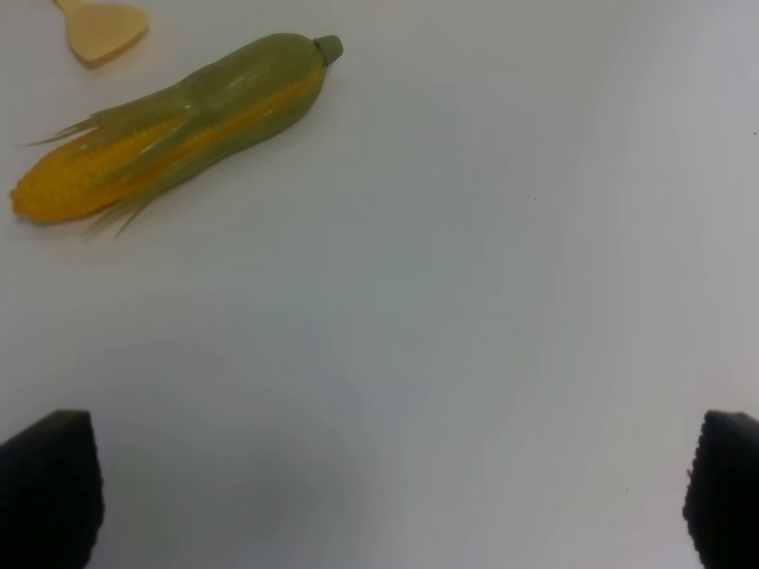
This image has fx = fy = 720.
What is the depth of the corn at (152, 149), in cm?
41.6
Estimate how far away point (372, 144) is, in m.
0.44
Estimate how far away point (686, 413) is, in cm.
36.6
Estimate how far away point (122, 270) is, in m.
0.40
